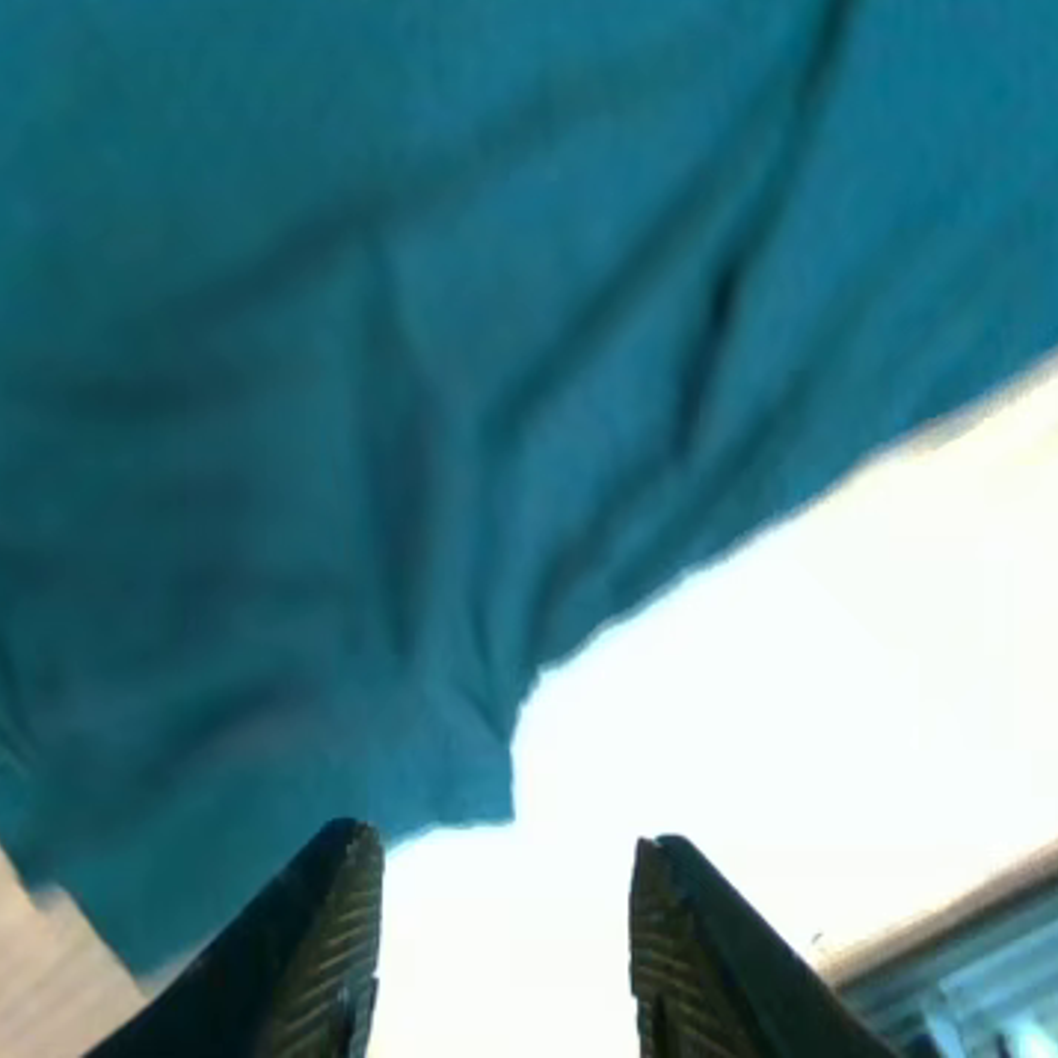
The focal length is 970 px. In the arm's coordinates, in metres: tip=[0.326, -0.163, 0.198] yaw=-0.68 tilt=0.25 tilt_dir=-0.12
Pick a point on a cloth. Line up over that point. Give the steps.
Cloth: pixel (336, 318)
Going straight down, the gripper lands at: (366, 423)
Gap right in the picture ≈ -0.007 m
Gap up in the picture ≈ 0.031 m
Picture right, in the arm's axes = (cos(yaw), sin(yaw)) = (cos(-0.68), sin(-0.68)) = (0.778, -0.629)
Picture up, in the arm's axes = (-sin(yaw), cos(yaw)) = (0.629, 0.778)
Move = gap right × picture right + gap up × picture up = -0.007 × (0.778, -0.629) + 0.031 × (0.629, 0.778) = (0.014, 0.029) m
Target = tip + move = (0.326, -0.163) + (0.014, 0.029) = (0.340, -0.134) m
Length of the move = √(0.014² + 0.029²) = 0.032 m
Lined up already (within 0.02 m)? 0.032 ≥ 0.02, so no
